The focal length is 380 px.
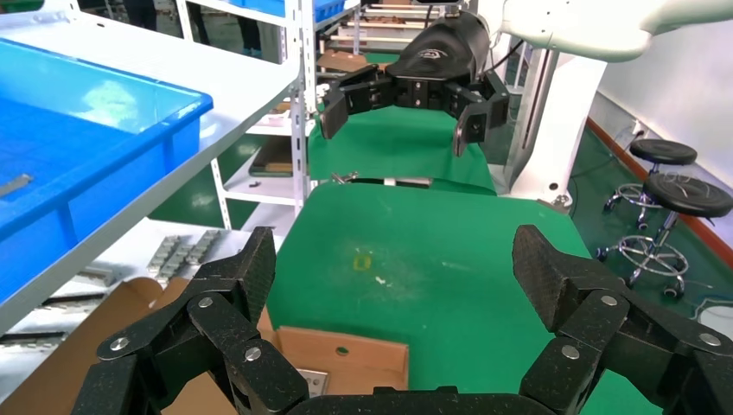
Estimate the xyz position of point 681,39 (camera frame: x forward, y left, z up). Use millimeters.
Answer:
(2511, -2115, 1164)

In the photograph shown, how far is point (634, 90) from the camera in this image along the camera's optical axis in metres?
2.971

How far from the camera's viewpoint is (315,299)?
61.6 cm

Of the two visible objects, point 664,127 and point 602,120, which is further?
point 602,120

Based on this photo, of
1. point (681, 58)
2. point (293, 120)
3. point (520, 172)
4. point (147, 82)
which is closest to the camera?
point (147, 82)

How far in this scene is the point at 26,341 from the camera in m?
0.626

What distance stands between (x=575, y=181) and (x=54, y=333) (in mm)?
2964

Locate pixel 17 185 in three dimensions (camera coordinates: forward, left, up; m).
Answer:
(0.337, 0.316, 0.024)

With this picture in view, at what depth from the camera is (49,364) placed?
1.345 feet

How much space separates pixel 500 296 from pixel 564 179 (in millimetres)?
1499

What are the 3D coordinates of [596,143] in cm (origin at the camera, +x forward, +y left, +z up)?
(330.9, -203.3, 61.2)

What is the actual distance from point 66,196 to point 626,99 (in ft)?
12.344

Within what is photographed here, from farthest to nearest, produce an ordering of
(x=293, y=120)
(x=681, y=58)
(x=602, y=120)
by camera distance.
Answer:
(x=602, y=120) > (x=681, y=58) > (x=293, y=120)

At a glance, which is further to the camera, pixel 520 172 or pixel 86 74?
pixel 520 172

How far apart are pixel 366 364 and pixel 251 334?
45.7cm

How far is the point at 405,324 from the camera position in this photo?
58.1 cm

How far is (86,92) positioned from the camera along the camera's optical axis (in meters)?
0.435

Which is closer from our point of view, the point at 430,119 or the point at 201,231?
the point at 201,231

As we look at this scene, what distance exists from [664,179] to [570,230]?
131.6cm

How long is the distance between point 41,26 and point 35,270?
25.43 inches

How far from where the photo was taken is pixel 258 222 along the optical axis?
6.497 ft

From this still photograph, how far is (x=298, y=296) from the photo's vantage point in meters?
0.622

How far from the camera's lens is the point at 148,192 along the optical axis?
0.354 m
